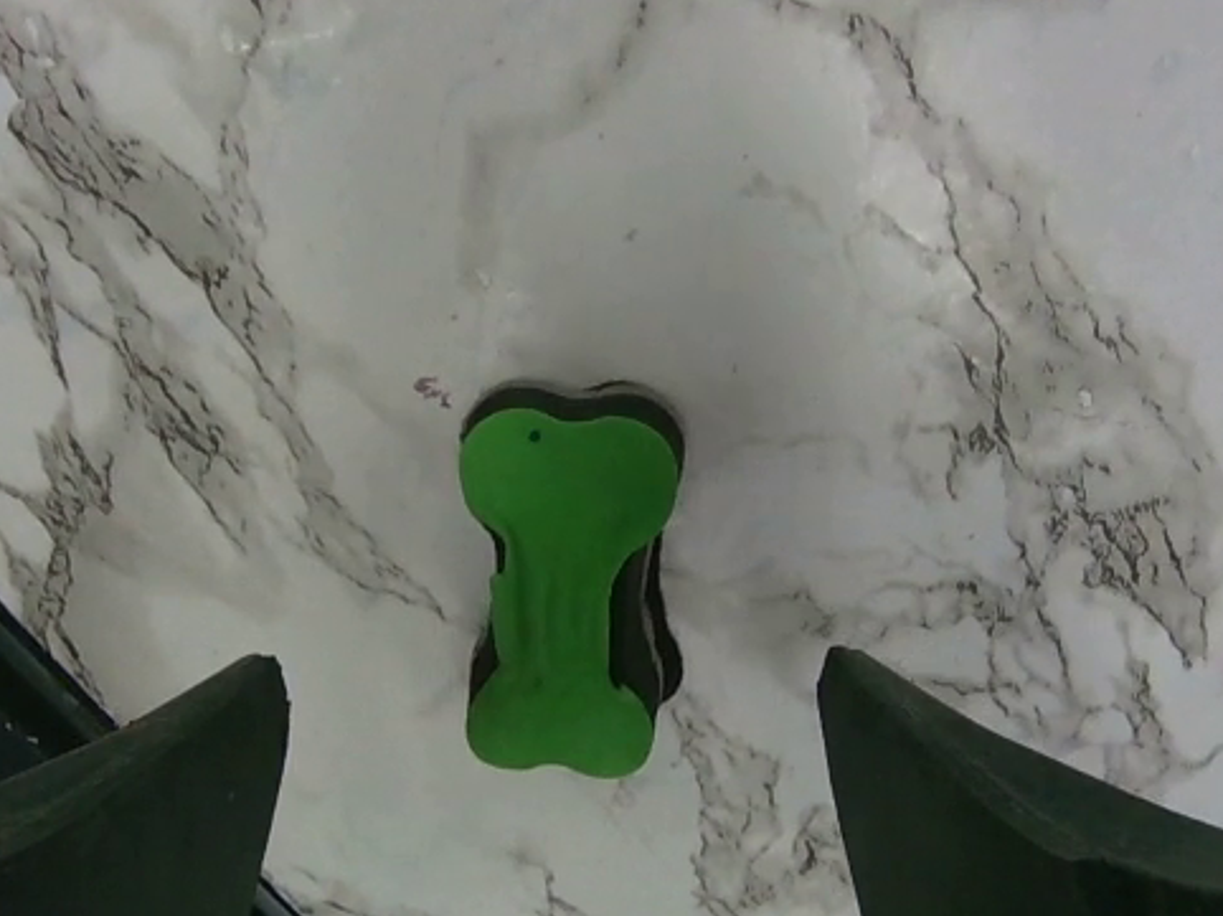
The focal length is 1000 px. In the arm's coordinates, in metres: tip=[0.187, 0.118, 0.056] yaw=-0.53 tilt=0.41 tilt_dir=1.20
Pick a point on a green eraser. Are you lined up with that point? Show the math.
Green eraser: pixel (572, 473)
Spot straight below the gripper: (567, 588)
Error right in the image: about 0.000 m
Error up in the image: about 0.021 m
Image right, in the arm's axes = (cos(yaw), sin(yaw)) = (cos(-0.53), sin(-0.53)) = (0.863, -0.506)
Image up, in the arm's axes = (-sin(yaw), cos(yaw)) = (0.506, 0.863)
Move = error right * image right + error up * image up = 0.000 * (0.863, -0.506) + 0.021 * (0.506, 0.863) = (0.011, 0.018) m
Target = tip + move = (0.187, 0.118) + (0.011, 0.018) = (0.198, 0.136) m
Length of the move = sqrt(0.011^2 + 0.018^2) = 0.021 m
Lined up (within 0.02 m)? 0.021 >= 0.02, so no
